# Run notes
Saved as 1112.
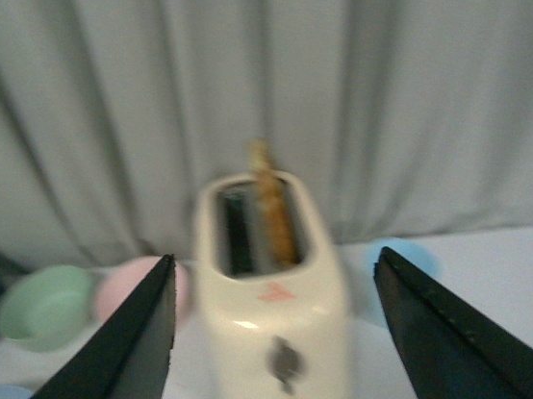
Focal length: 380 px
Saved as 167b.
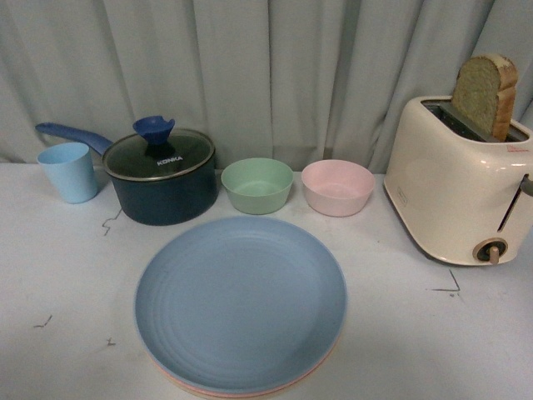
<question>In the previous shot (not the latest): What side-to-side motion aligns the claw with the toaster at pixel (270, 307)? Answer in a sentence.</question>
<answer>The horizontal offset in the image from the tool tip to the toaster at pixel (270, 307) is 1.0 inches right.</answer>
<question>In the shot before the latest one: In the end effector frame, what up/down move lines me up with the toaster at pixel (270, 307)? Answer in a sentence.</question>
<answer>Aligning the fingers with the toaster at pixel (270, 307), as seen in the wrist camera, takes a vertical move of 6.8 inches down.</answer>
